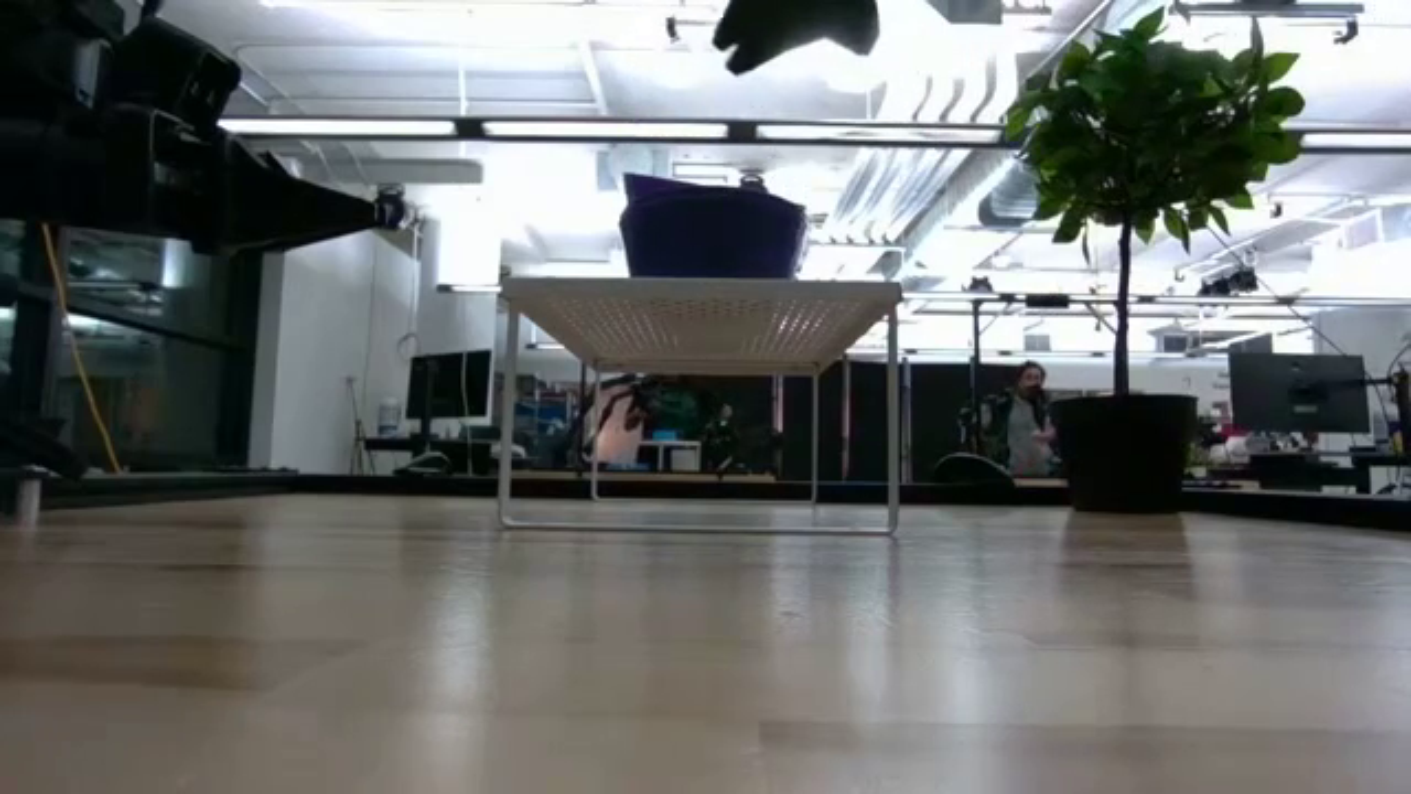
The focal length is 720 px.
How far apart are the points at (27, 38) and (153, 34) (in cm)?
6.7
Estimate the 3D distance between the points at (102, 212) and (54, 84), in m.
0.144
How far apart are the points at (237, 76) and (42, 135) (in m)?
0.099
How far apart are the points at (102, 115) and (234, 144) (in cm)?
6.4
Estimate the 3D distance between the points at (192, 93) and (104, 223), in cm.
11.4
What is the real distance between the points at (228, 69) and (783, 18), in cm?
33.3
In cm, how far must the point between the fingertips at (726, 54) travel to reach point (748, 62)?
1.7
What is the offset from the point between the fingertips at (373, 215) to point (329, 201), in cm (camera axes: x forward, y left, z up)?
-2.4, 1.3, 0.1
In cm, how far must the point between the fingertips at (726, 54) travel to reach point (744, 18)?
2.9
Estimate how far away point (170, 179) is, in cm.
34.8
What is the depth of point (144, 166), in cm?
31.7
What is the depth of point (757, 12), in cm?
42.9
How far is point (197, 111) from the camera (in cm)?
40.1
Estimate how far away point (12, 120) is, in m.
0.366
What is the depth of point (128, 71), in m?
0.369
